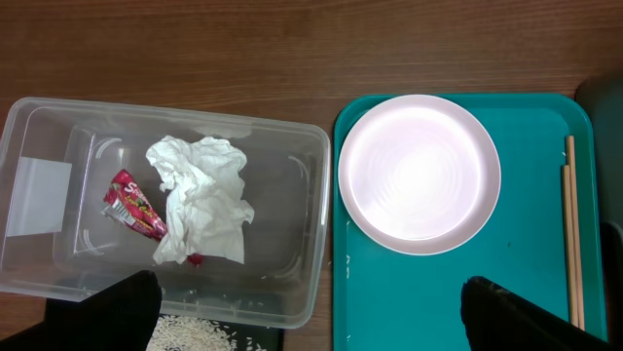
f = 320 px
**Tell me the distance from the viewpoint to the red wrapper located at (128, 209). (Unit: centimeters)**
35.2 cm

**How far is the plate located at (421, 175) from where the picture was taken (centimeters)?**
38.4 cm

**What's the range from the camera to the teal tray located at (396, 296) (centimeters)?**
37.2 cm

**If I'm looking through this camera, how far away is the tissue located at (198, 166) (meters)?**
0.349 m

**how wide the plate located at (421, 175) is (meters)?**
0.188 m

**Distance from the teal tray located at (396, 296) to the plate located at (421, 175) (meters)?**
0.148 m

